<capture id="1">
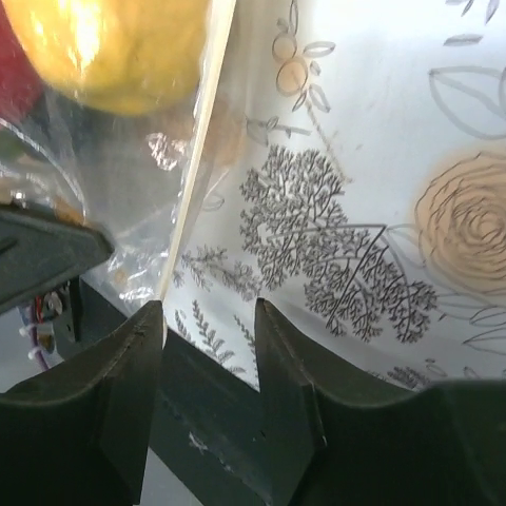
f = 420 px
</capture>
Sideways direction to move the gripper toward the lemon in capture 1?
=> left
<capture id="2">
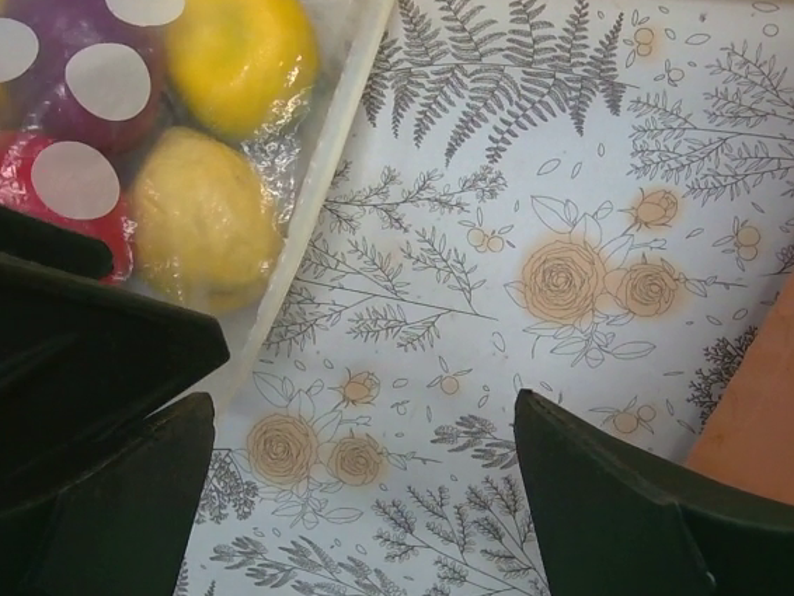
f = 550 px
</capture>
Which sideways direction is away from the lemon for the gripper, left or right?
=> right
